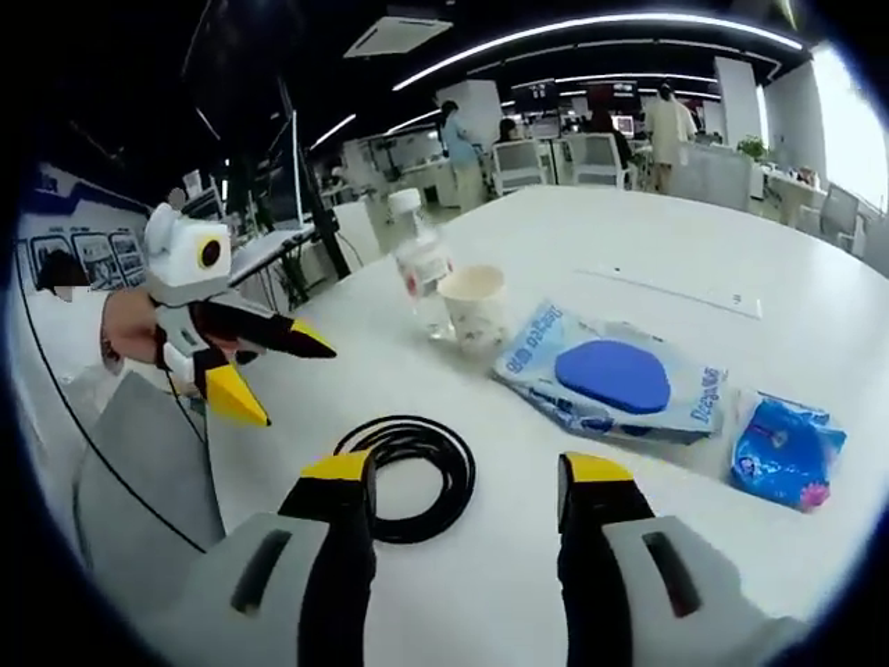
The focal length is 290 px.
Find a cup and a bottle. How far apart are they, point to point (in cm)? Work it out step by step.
Cup: at (479, 332), depth ≈ 28.3 cm
Bottle: at (424, 263), depth ≈ 29.6 cm
Difference in the image plane ≈ 9.0 cm
Depth difference = 29.6 - 28.3 = 1.3 cm
Distance = sqrt(difference in the image plane^2 + depth difference^2) = sqrt(9.0^2 + 1.3^2) = 9.1 cm
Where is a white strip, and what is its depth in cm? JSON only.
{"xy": [350, 118], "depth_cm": 406.2}
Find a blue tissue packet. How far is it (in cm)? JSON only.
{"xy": [689, 417], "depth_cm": 15.3}
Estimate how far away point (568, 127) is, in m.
2.668
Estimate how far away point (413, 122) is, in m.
4.441
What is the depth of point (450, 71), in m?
3.976
